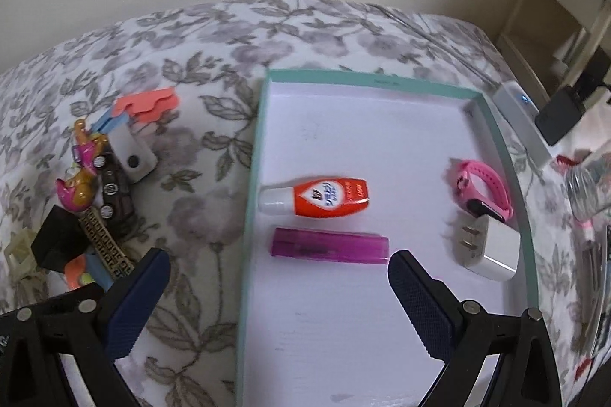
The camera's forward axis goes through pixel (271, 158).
### Report x, y, z in cm for the pink watch, relative to the camera, with axes x right, y down, z forward.
(15.4, 2.1, 16.8)

### Camera-frame coordinates of the purple lighter (x right, y down, z forward), in cm?
(1.0, 4.6, 16.8)

